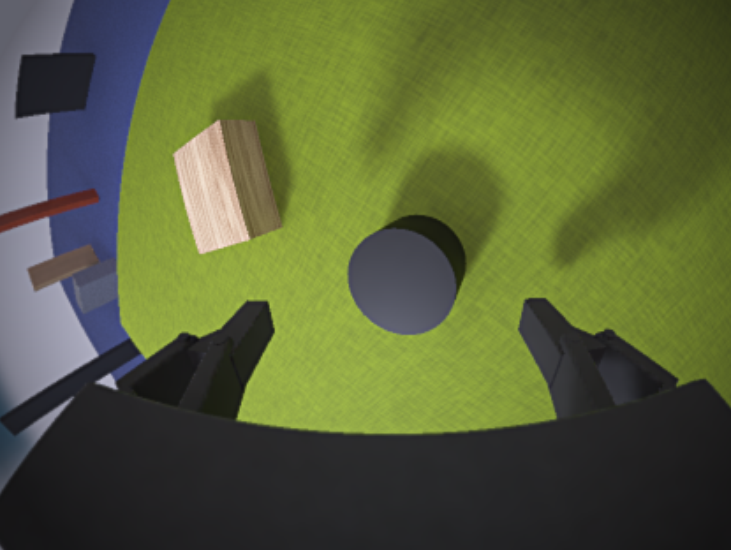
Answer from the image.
Query: How far away does the cylinder at 407,274 sit from the point where this was shot?
Result: 0.122 m
Query: Determine the distance from the block at 226,185 to the cylinder at 407,274.
Result: 0.104 m
Query: I'd like the distance from the camera to the block at 226,185.
Result: 0.150 m
Query: From the camera, how far is the surface at 125,13?
Result: 1.085 m
Query: How far away does the surface at 601,159 sit from the point where this was shot?
Result: 0.099 m
Query: How far is the surface at 497,267 from the surface at 601,159?
Result: 0.068 m
Query: distance from camera to the surface at 497,267?
Result: 0.135 m
Query: Need to know the nearer one: the surface at 305,76 or the surface at 566,256.
Result: the surface at 566,256
